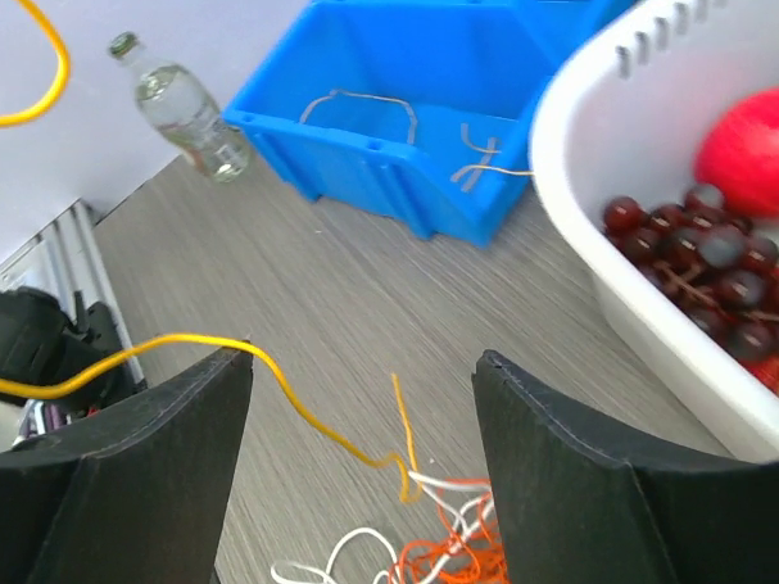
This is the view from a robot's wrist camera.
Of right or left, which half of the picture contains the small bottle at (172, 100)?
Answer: Left
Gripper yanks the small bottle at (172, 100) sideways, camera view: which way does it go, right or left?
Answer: Right
